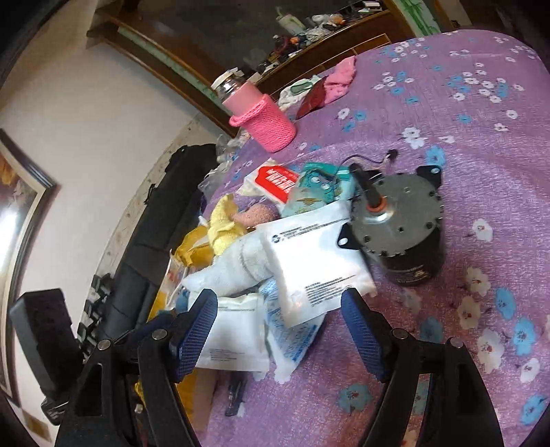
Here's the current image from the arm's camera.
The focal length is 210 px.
Input: Find a blue-printed packet. Give the pixel, then the depth in millimetres.
Output: 292,334, 148 millimeters
Input: Is a pink knitted sleeve visible?
Output: yes
Input: What's the straight distance from the point at 322,63 over to the point at 297,153? In millimetres, please. Leave out the unit.
Output: 917
Input: So how far is the point at 167,250 from the point at 232,173? In millimetres, please. Leave out the unit.
Output: 859
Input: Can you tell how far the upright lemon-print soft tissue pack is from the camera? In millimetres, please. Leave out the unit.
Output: not in view
Input: Estimate the camera's range to the black motor. In millimetres, please. Leave out the unit.
Output: 94
